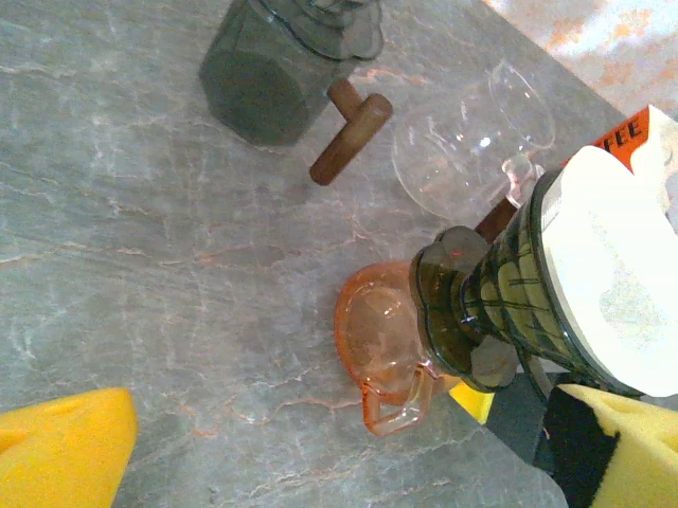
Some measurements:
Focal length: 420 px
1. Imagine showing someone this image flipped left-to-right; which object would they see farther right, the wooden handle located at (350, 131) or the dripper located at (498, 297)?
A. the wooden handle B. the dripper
A.
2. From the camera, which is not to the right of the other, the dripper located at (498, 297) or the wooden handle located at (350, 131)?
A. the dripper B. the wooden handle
B.
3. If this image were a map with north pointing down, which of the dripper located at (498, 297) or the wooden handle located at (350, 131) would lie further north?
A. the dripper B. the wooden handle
A.
